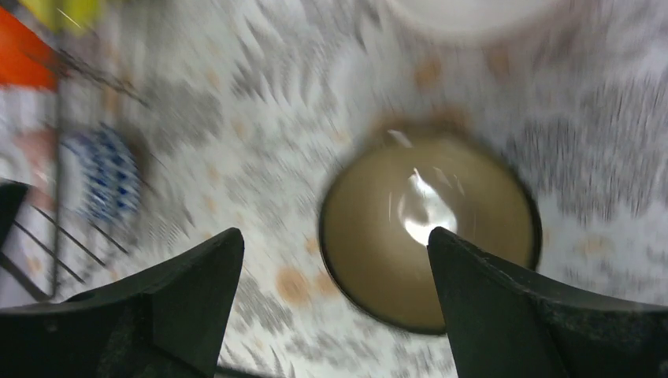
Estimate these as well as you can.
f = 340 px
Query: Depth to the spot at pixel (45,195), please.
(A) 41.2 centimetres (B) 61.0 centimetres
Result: A
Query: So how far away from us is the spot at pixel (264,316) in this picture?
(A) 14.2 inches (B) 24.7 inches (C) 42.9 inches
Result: A
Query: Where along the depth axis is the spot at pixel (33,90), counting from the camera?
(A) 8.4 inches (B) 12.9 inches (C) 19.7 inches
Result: C
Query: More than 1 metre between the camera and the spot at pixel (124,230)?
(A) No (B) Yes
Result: A
